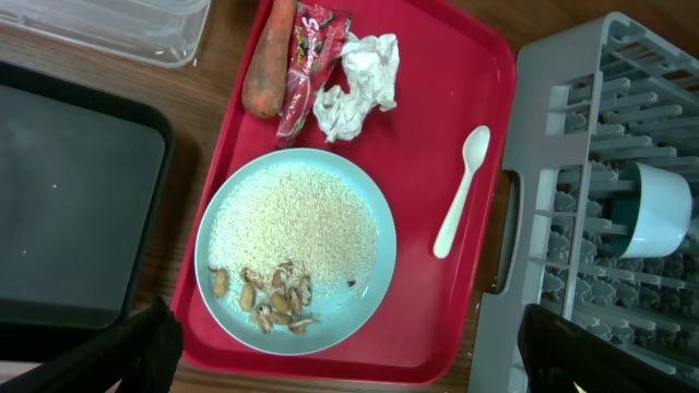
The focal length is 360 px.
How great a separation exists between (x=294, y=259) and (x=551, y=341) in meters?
0.268

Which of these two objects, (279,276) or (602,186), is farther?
(602,186)

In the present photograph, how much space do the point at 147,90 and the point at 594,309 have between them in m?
0.560

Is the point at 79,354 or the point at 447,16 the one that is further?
the point at 447,16

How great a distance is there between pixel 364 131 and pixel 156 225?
8.23 inches

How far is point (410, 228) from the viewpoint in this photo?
38.5 cm

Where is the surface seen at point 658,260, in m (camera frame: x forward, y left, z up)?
(0.509, -0.445, -0.092)

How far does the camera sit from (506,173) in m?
0.438

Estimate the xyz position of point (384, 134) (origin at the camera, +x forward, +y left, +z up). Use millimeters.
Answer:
(373, -36, 65)

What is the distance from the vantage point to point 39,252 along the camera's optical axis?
25.8cm

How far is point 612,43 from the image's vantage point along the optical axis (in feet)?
1.316

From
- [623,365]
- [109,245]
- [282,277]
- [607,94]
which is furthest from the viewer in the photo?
[607,94]

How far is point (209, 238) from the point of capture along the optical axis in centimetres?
29.8

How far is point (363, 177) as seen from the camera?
34.3cm

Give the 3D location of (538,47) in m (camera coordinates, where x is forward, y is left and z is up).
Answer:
(0.421, -0.225, 0.180)

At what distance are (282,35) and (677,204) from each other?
44.4 cm

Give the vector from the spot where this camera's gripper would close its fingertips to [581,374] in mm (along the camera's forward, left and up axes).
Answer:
(-25, -47, -2)

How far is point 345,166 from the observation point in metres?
0.337

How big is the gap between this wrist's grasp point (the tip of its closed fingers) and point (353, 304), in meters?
0.264

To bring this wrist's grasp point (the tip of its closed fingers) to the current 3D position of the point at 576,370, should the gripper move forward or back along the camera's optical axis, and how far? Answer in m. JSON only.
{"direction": "back", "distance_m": 0.023}

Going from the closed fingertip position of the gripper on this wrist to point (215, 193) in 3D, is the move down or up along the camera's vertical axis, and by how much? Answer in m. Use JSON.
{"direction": "up", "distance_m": 0.037}

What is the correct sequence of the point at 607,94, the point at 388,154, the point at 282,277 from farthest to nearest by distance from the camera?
the point at 607,94 > the point at 388,154 > the point at 282,277

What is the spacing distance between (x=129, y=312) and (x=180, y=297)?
3.7cm

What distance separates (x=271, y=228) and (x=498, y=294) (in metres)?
0.270

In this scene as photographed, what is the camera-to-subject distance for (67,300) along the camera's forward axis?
0.867 feet

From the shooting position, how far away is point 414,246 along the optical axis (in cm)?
38.7
